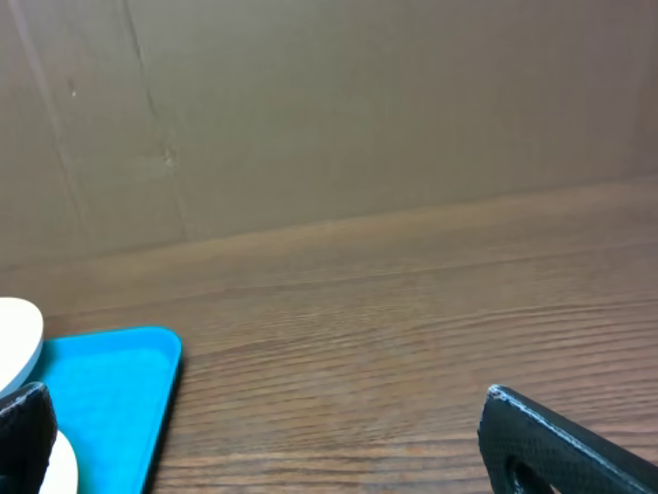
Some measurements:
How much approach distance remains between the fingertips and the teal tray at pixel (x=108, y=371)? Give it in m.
0.251
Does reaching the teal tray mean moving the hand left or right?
left
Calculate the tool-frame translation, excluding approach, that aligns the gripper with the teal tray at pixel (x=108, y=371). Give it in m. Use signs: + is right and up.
-0.145, -0.204
